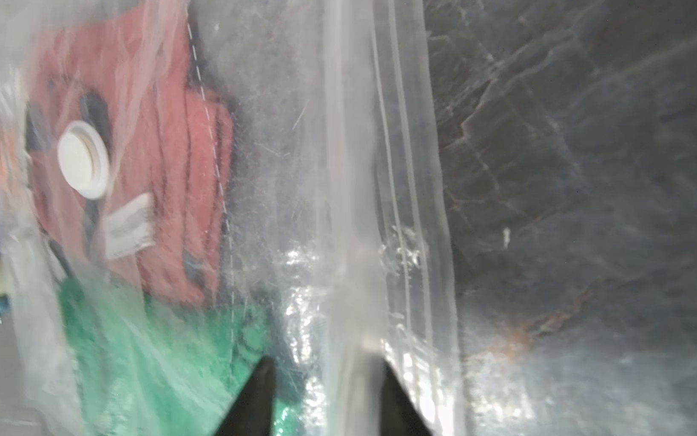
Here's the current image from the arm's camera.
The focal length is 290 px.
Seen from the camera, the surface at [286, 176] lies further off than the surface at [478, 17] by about 0.045 metres.
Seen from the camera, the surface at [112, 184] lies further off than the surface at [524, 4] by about 0.117 metres.
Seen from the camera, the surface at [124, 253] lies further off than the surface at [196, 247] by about 0.037 metres.
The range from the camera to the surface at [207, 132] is 0.160 metres.
